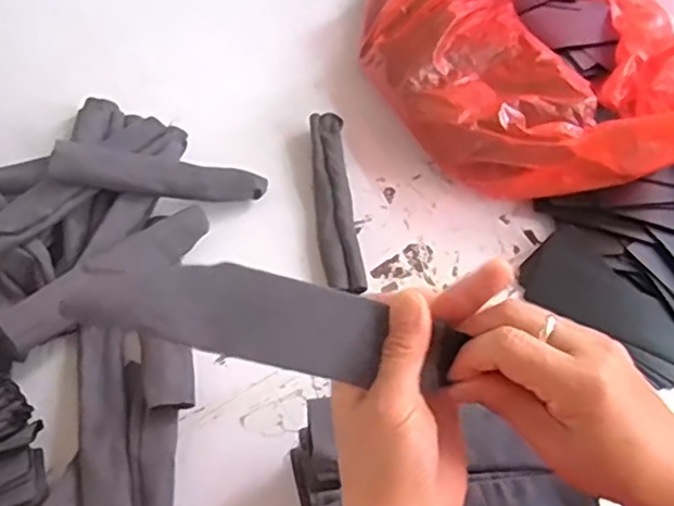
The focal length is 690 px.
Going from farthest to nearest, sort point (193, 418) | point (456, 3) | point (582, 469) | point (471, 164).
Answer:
1. point (456, 3)
2. point (471, 164)
3. point (193, 418)
4. point (582, 469)

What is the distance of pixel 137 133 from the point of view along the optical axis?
64.1 cm

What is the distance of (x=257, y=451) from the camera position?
0.539 metres

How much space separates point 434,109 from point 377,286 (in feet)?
0.553

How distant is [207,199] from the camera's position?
635 millimetres

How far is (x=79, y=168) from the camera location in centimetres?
59.0

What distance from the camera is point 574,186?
1.977 feet

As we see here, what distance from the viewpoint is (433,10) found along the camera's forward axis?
0.671 meters

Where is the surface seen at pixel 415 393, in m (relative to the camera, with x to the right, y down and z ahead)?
(0.038, 0.068, 0.331)

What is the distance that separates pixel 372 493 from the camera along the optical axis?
32.1 cm

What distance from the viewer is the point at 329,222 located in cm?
61.9

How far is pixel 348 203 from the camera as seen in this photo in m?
0.621

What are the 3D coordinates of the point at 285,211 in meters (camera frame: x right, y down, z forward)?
(-0.048, -0.040, 0.649)

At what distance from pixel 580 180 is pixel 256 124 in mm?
318

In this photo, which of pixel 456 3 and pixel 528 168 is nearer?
pixel 528 168

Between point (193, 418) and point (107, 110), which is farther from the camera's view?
point (107, 110)

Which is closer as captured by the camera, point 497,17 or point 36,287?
point 36,287

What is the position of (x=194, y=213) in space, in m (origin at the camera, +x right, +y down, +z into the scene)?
(-0.127, -0.036, 0.615)

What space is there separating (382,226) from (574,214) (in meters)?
0.172

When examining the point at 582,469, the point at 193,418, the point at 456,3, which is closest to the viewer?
the point at 582,469

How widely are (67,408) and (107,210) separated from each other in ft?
0.571

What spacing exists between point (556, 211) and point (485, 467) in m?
0.262

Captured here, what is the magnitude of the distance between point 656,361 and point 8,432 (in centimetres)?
50.7
